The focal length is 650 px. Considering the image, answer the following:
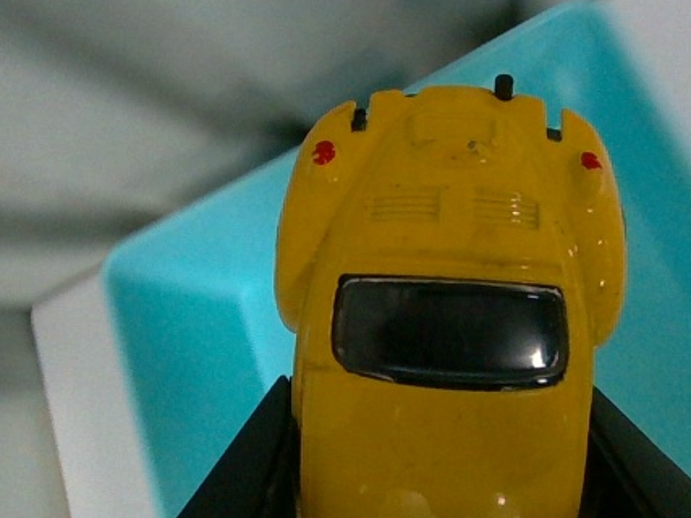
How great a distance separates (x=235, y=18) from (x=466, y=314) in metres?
0.184

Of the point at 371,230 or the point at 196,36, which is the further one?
the point at 196,36

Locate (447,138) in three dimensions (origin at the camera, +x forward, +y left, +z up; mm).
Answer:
(80, -13, 15)

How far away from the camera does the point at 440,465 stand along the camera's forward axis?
73 mm

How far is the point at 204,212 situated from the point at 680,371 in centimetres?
22.1

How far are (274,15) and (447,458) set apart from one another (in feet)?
0.643

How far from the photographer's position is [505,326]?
74mm

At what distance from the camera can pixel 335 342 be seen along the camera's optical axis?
2.98 inches

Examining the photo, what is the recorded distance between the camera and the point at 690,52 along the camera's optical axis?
0.311 meters

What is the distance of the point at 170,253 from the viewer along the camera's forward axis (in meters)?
0.296

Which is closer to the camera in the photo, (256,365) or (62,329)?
(256,365)

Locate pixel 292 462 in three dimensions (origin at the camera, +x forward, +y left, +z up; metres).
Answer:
(0.077, 0.006, -0.024)

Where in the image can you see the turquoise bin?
(191, 352)

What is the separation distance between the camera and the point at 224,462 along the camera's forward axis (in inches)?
2.87

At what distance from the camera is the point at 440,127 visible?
0.081 meters

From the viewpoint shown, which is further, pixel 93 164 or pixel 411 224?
pixel 93 164

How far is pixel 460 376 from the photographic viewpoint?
7.3 cm

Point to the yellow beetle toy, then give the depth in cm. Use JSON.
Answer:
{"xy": [445, 335], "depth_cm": 7.4}

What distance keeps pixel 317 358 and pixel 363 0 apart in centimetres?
20.2
